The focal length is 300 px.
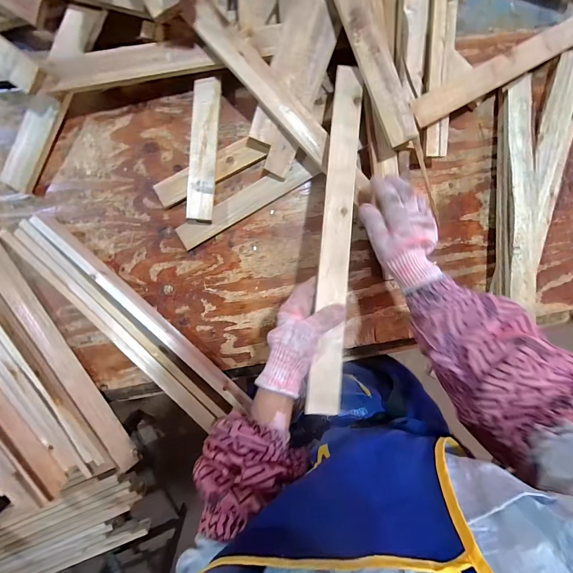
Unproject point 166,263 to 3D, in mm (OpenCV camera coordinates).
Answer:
(-207, -40, 512)

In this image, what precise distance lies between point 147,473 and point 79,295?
1.09m

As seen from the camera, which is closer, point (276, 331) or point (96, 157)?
point (276, 331)

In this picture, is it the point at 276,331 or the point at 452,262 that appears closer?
the point at 276,331

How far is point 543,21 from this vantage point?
50.2 cm

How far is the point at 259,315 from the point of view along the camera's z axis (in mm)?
526

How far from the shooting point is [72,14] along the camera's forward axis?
0.42 m

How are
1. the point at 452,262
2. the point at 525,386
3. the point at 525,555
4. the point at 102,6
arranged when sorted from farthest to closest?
the point at 452,262 > the point at 102,6 > the point at 525,386 > the point at 525,555

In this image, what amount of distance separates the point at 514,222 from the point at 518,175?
7.5cm

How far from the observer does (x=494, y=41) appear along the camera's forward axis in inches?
19.61

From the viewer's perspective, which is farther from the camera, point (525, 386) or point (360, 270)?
point (360, 270)

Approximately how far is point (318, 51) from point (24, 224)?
0.51 metres

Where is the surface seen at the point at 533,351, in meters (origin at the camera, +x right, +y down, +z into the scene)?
(0.251, 0.066, 0.302)

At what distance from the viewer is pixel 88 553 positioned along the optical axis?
2.563 ft

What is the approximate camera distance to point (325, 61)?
445 millimetres

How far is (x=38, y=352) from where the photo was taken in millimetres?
480

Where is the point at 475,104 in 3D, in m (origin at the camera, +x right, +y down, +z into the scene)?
(0.312, -0.299, 0.489)

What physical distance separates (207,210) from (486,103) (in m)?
0.51

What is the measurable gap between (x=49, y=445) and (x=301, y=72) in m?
0.72

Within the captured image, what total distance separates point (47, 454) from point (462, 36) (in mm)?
980

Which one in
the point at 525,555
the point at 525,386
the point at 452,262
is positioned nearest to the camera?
the point at 525,555

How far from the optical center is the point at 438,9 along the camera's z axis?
0.43m

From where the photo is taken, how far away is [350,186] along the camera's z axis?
41.7 cm
